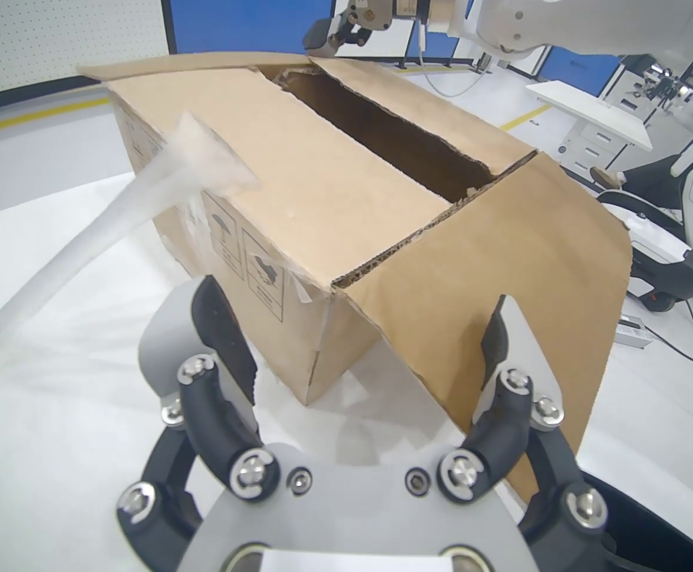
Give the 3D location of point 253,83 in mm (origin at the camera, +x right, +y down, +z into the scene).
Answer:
(-77, -165, 225)

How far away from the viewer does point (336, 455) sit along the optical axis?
0.23 m

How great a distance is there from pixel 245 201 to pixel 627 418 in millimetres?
1543

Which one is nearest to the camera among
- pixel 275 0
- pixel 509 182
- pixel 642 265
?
pixel 509 182

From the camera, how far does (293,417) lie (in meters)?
0.24

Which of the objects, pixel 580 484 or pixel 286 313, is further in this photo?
pixel 286 313

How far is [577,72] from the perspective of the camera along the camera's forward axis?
4783 mm

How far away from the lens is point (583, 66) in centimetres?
467.3

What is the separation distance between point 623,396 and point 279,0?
3.32 m

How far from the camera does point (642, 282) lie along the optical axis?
1.34 meters

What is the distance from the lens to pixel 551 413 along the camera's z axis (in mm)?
75

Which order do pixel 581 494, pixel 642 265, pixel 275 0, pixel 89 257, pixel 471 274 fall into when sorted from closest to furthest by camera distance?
1. pixel 581 494
2. pixel 471 274
3. pixel 89 257
4. pixel 642 265
5. pixel 275 0

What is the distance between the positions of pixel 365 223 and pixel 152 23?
2492 mm

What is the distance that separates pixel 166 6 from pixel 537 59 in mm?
6619

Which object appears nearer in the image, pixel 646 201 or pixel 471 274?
pixel 471 274

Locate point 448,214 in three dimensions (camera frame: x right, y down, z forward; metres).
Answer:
(0.061, -0.043, 0.165)

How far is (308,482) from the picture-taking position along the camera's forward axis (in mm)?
60

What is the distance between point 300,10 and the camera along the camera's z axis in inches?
87.67

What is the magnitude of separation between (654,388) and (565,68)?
264.07 inches

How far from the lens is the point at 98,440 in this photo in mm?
202

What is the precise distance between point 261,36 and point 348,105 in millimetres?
2643

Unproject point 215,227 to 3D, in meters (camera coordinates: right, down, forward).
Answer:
(-0.080, -0.036, 0.173)

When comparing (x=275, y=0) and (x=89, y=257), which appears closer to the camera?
(x=89, y=257)
